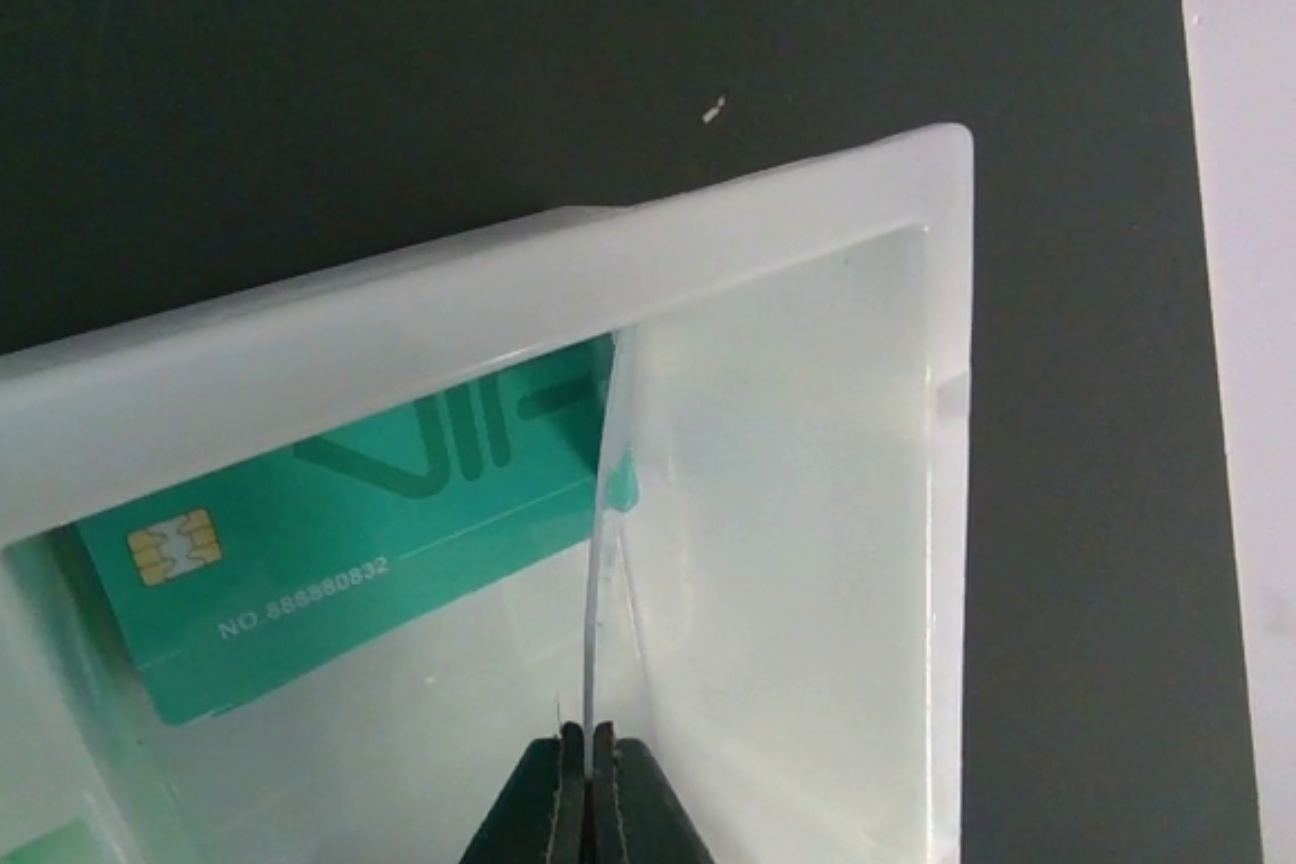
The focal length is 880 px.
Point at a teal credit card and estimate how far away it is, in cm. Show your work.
Pixel: (249, 571)
Edges: (122, 626), (597, 457)
Size in the image = √((597 − 122)² + (626 − 457)²) = 504 px
Physical size ≈ 8.1 cm
Distance = focal length × physical size ÷ size in the image = 880 × 8.1 ÷ 504 = 14.1 cm
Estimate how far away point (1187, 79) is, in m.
0.286
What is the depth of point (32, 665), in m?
0.060
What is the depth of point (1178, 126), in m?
0.290
